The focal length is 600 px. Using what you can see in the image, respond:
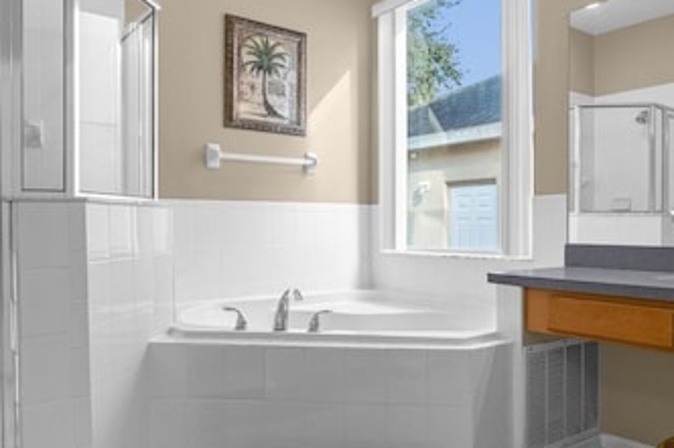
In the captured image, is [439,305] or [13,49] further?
[439,305]

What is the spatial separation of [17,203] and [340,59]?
2078mm

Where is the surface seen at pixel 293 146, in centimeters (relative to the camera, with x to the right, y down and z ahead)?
(-23, -43, 335)

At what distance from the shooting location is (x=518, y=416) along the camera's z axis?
2.24 metres

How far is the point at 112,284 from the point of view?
2145 mm

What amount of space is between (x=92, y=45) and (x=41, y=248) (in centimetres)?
88

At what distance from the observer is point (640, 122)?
2.27m

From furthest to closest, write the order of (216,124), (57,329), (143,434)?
(216,124) > (143,434) > (57,329)

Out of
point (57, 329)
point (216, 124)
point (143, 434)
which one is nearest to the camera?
point (57, 329)

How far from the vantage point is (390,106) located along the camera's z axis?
3558mm

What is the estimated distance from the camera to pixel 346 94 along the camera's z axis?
140 inches

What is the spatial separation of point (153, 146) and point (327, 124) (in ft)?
3.48

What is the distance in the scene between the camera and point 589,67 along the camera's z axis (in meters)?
2.44

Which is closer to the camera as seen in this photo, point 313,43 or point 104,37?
point 104,37

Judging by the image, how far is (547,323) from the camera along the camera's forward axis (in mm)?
2086

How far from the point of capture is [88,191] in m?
2.25

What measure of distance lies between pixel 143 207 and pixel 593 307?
5.53 ft

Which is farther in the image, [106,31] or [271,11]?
[271,11]

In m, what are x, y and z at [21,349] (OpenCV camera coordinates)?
(-0.96, 0.39, 1.92)

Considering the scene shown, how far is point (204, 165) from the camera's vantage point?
3.07 meters

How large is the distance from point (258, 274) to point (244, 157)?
24.6 inches

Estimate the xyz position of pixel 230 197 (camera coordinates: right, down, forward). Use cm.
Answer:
(-54, -14, 315)

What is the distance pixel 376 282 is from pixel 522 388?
4.68 ft
